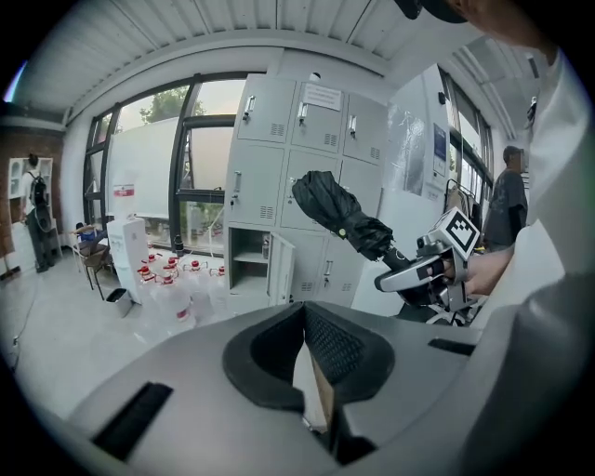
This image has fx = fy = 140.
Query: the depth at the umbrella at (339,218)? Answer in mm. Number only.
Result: 240
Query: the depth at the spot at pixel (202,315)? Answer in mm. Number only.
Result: 1039
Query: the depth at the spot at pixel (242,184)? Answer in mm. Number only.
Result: 698
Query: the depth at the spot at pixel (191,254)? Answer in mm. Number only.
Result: 1430
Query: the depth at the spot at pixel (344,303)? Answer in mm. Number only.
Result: 980
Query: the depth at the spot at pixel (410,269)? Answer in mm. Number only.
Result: 175
